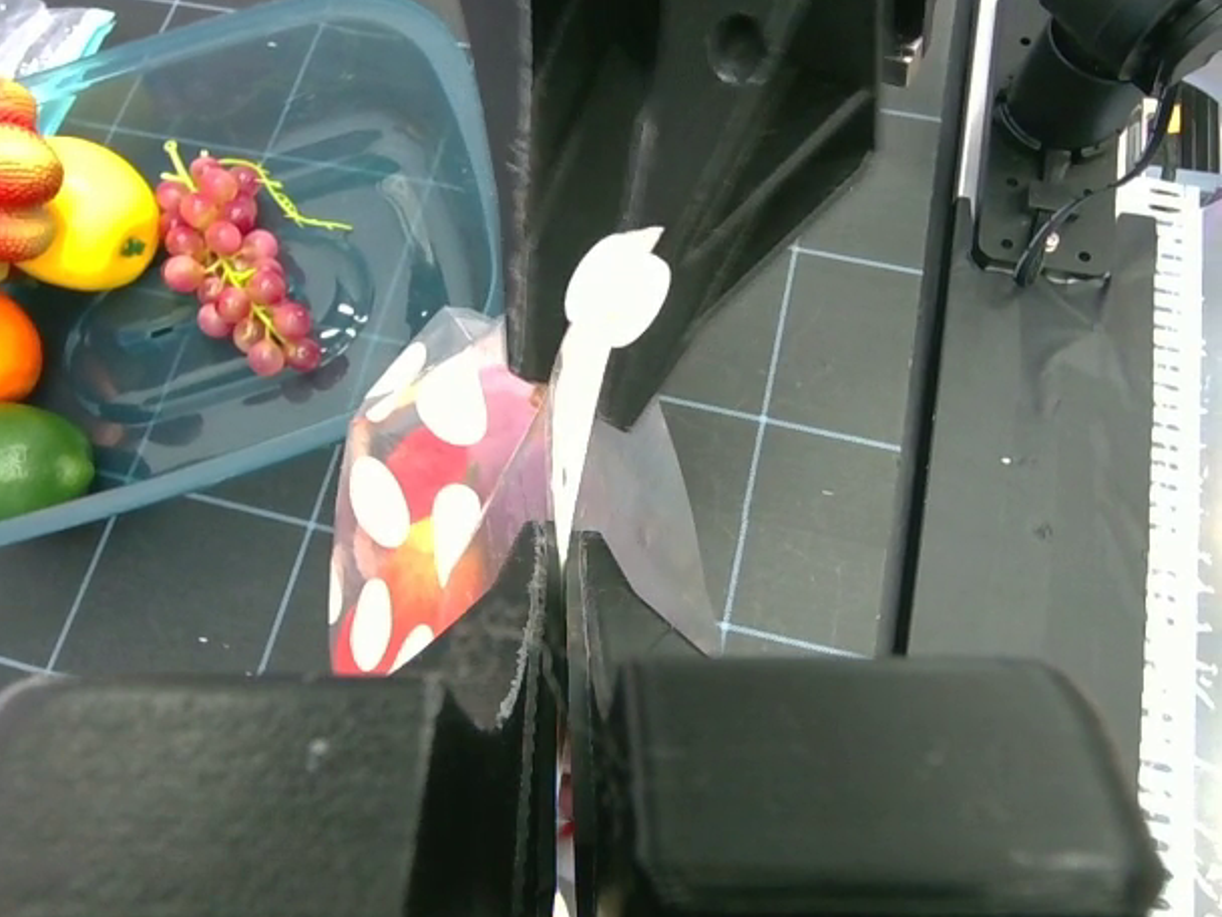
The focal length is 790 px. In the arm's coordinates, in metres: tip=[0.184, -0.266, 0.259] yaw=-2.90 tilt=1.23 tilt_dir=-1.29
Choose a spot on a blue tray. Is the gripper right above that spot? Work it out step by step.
Blue tray: at (439, 184)
Spot straight below the gripper: (618, 662)
Offset right in the picture ~ -0.101 m
Offset up in the picture ~ 0.274 m
Picture right, in the arm's axes = (cos(yaw), sin(yaw)) = (cos(-2.90), sin(-2.90)) = (-0.971, -0.239)
Picture up, in the arm's axes = (-sin(yaw), cos(yaw)) = (0.239, -0.971)
Move = offset right * picture right + offset up * picture up = -0.101 * (-0.971, -0.239) + 0.274 * (0.239, -0.971) = (0.164, -0.242) m
New position = tip + move = (0.184, -0.266) + (0.164, -0.242) = (0.348, -0.508) m
Length of the move = sqrt(0.164**2 + (-0.242)**2) = 0.292 m
Lined up (within 0.02 m)? 0.292 >= 0.02, so no
